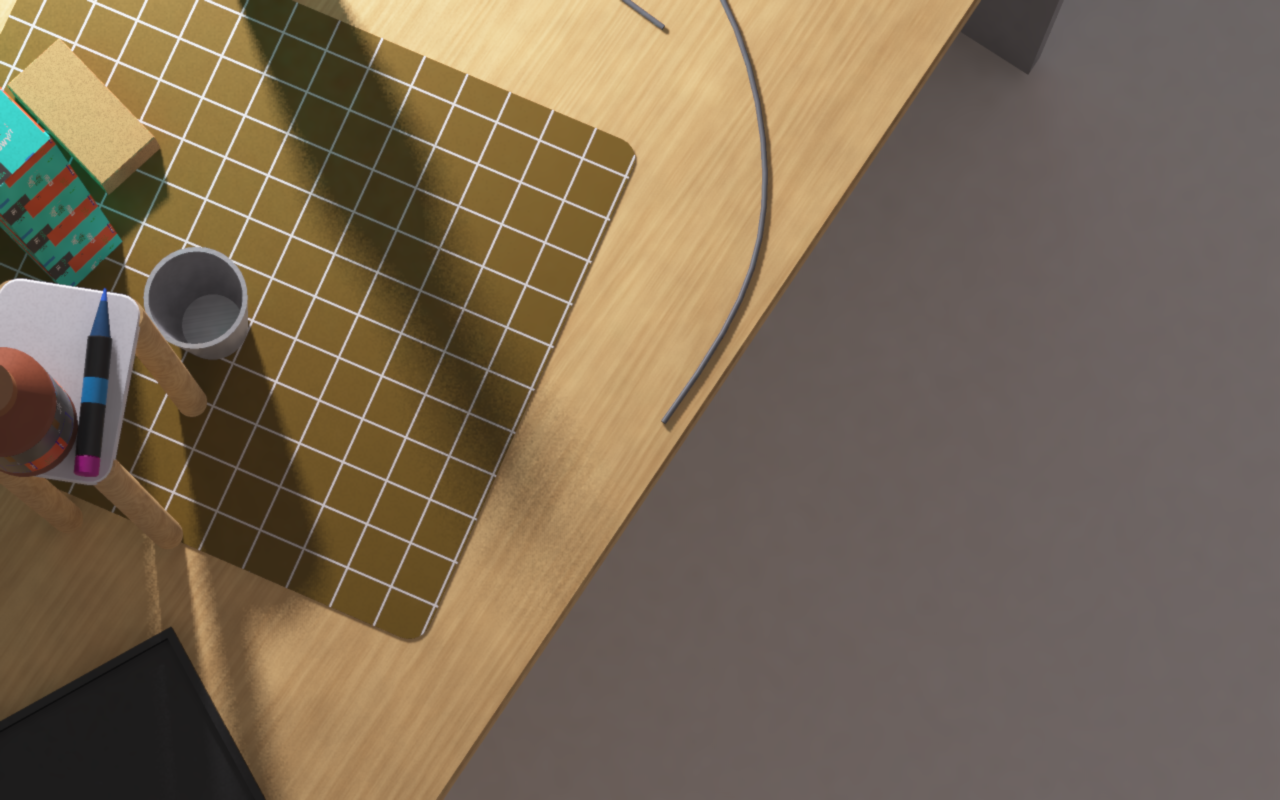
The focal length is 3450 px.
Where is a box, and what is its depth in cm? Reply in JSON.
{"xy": [84, 116], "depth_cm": 230.5}
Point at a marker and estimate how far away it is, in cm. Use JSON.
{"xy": [94, 394], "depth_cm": 198.4}
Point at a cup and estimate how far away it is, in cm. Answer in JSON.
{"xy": [198, 302], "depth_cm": 230.9}
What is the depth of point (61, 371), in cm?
200.1
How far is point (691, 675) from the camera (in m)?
3.121
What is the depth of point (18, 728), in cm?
226.3
